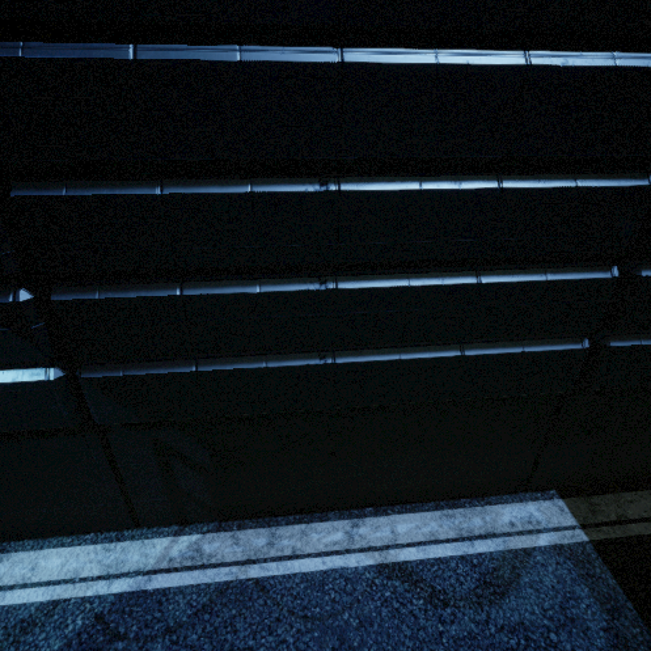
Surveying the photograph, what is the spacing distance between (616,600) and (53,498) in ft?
24.8

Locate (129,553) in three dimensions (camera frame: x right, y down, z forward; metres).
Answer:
(-2.76, 3.22, 5.85)

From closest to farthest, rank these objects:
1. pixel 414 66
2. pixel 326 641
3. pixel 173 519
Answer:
pixel 414 66 → pixel 326 641 → pixel 173 519

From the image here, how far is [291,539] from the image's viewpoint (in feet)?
19.9

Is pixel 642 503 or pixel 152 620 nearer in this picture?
pixel 152 620

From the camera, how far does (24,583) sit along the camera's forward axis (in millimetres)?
5502

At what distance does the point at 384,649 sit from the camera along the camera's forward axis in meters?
4.89

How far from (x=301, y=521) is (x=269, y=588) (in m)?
1.03

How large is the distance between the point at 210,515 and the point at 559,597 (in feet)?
16.0

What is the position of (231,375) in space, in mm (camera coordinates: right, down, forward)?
(-1031, 554, 4598)

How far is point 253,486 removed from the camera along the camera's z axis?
5.92m

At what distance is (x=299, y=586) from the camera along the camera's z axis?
18.0 ft

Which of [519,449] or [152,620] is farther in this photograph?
[519,449]

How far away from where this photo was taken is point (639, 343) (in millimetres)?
5030

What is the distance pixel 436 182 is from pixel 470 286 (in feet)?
3.78

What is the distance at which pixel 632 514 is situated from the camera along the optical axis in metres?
6.43

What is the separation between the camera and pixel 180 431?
5228mm

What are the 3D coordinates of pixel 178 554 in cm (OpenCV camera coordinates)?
(-206, 323, 584)

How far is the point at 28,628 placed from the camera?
506 cm

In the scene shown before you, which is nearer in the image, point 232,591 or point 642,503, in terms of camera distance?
point 232,591

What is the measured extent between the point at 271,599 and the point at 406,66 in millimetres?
6064

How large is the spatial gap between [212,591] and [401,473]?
9.80 ft

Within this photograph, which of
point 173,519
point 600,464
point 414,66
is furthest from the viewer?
point 600,464
